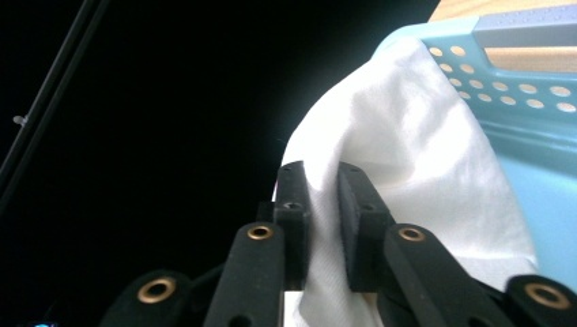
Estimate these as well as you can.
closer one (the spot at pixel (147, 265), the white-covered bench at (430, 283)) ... Not visible.
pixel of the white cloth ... (414, 169)
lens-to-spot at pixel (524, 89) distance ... 17.0 cm.
